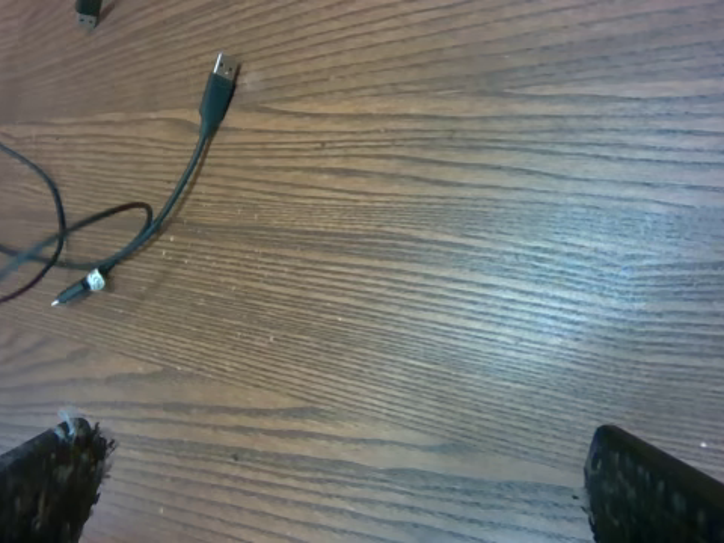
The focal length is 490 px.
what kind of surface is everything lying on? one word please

table

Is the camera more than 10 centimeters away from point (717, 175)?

yep

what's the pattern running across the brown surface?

dark wavy wood grain lines

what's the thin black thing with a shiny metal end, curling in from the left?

a usb cable

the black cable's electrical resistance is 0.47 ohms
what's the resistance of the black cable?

0.47 ohms

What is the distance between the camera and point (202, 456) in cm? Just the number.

27.6

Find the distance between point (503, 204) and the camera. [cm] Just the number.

22.3

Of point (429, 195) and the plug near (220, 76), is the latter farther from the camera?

yep

